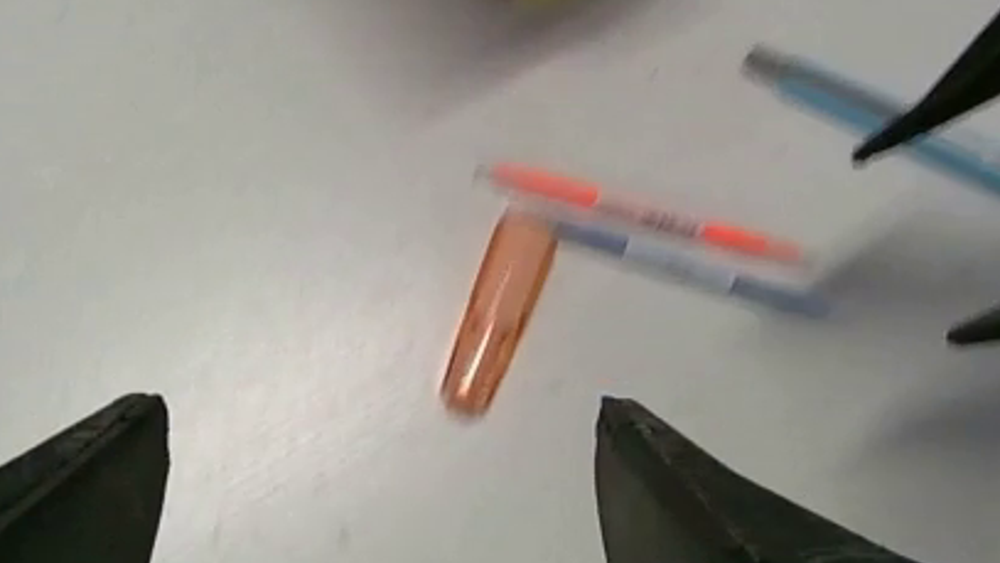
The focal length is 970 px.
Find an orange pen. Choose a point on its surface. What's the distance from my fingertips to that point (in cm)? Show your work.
Where the fingertips would meet: pixel (376, 418), depth: about 14.9 cm
Orange pen: pixel (563, 190), depth: about 42.2 cm
Ahead = object depth - fingertip depth = 42.2 - 14.9 = 27.3 cm
Right of the fingertips: about 7.2 cm
Down from the fingertips: about -6.9 cm
Total distance = sqrt(ahead^2 + right^2 + down^2) = sqrt(27.3^2 + 7.2^2 + (-6.9)^2) = 29.1 cm
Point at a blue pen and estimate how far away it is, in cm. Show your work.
Location: (652, 256)
Opposite edges: (554, 227), (824, 312)
Size in the image = sqrt((824 - 554)^2 + (312 - 227)^2) = 283 px
Physical size: about 12.3 cm
Distance = focal length * physical size / size in the image = 970 * 12.3 / 283 = 42.2 cm
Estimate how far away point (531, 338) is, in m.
0.402
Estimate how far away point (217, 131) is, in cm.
41.9
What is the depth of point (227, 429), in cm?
37.8
